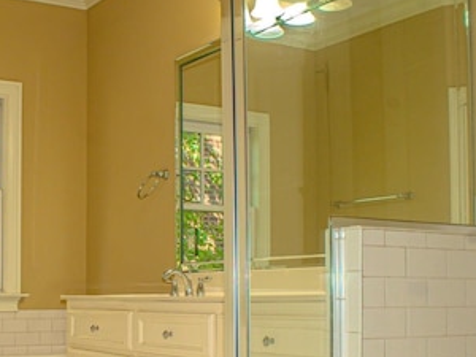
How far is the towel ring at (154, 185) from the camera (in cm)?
429.3
